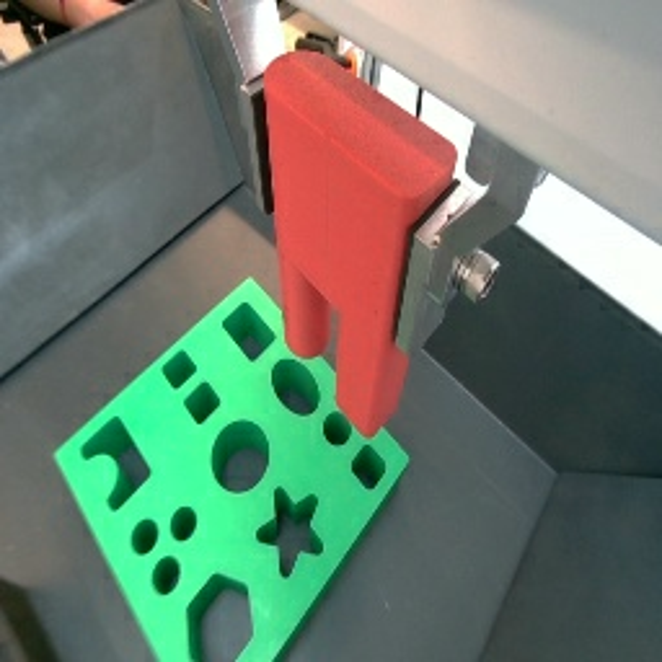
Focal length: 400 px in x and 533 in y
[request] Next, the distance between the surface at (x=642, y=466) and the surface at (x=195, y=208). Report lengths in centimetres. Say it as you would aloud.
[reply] fifty-five centimetres
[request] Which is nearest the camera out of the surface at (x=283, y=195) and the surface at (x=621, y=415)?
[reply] the surface at (x=283, y=195)
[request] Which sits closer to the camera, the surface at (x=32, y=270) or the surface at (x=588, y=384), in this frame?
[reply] the surface at (x=588, y=384)
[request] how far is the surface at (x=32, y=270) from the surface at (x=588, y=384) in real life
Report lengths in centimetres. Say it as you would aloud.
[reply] fifty-nine centimetres
